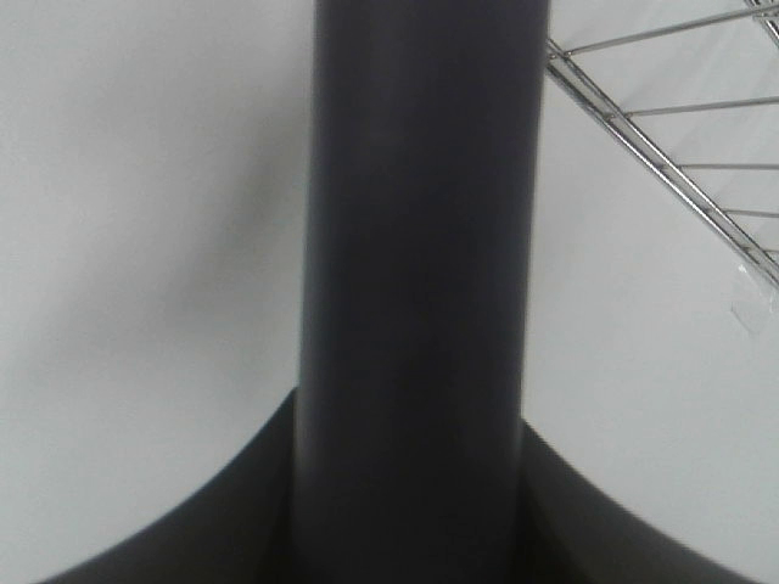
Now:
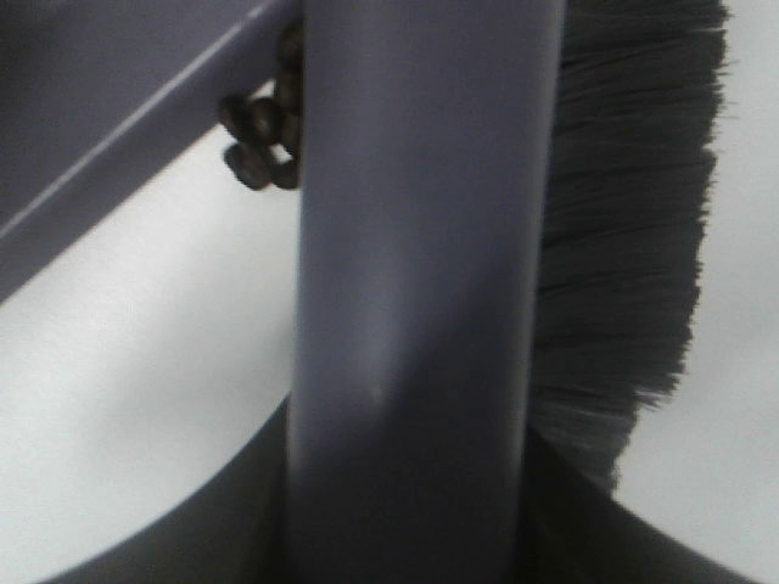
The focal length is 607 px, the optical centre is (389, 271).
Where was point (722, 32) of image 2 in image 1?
out of view
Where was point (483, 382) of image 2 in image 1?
moved
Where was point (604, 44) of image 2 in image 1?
out of view
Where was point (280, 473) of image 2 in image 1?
on the gripper
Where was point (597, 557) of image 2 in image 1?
on the gripper
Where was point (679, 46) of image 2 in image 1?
out of view
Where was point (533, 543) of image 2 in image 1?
on the gripper
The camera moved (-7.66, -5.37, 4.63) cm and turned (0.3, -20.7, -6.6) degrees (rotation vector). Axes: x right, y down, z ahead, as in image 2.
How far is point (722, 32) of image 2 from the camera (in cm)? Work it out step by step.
Same point in image 1: out of view, so can't triangulate
Depth ≈ 12.0 cm
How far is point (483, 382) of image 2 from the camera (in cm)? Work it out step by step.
Same point in image 1: it moved, so can't triangulate
Depth ≈ 7.5 cm
